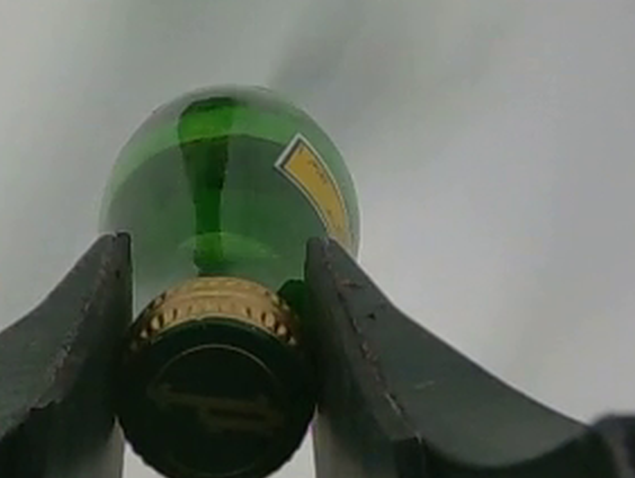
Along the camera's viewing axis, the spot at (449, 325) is 16 in out.
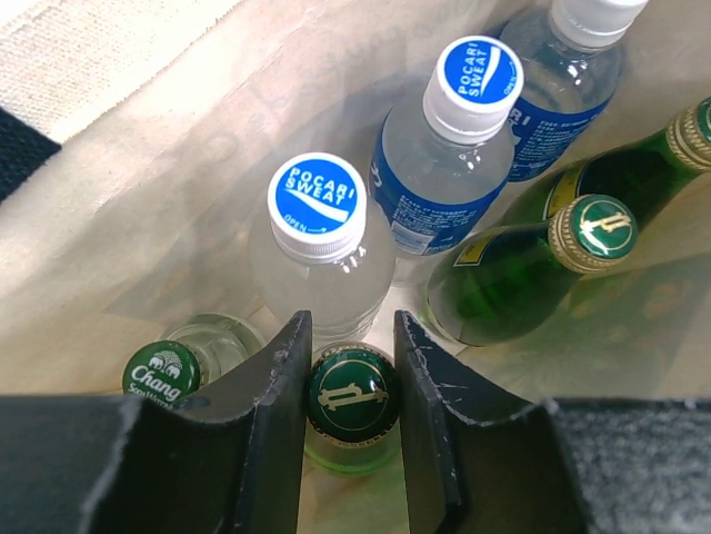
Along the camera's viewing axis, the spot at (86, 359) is 7 in out.
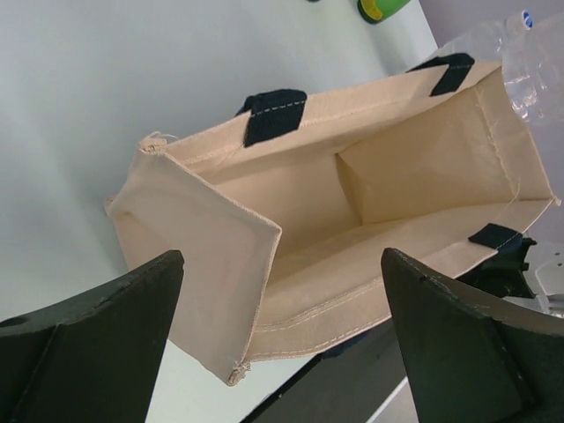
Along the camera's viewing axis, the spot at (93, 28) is 15 in out.
